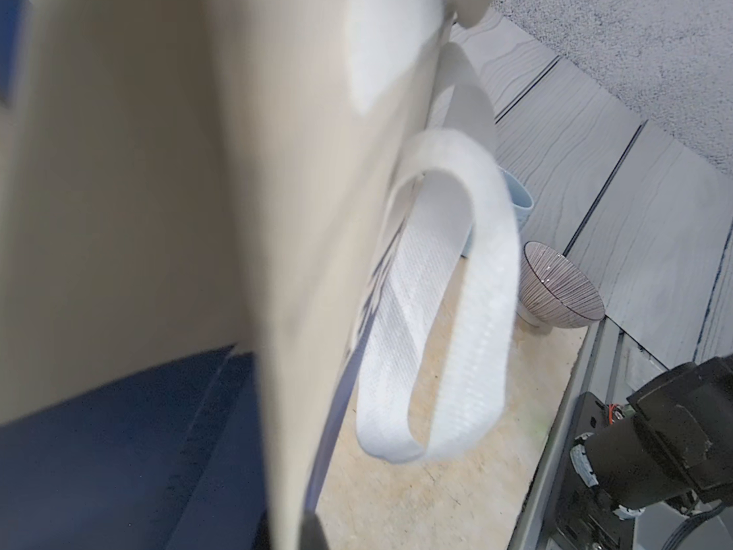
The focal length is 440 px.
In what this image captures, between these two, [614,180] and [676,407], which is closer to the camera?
[676,407]

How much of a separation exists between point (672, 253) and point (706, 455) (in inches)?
14.63

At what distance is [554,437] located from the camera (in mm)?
460

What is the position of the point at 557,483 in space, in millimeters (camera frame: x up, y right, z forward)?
(-165, 156, 419)

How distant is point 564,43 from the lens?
25.45 inches

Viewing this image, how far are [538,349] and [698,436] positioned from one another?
0.191m

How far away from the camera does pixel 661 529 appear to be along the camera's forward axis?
46.4 centimetres

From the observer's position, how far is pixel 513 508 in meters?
0.383

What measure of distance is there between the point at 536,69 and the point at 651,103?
0.138 metres

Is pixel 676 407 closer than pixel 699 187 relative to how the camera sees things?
Yes

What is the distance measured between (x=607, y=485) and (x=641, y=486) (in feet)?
0.084

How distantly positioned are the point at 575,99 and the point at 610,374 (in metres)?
0.335

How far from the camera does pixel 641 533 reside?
44.3 centimetres

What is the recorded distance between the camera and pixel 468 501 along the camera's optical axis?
0.361 meters

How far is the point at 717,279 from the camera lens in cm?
66.0

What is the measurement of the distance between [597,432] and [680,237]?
1.043 ft

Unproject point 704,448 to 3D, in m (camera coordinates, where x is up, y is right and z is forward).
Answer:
(-0.114, 0.231, 0.368)

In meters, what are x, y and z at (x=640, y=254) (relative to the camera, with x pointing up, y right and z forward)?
(0.027, 0.356, 0.687)

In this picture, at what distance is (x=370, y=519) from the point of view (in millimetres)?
299

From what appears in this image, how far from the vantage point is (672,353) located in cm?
70.2
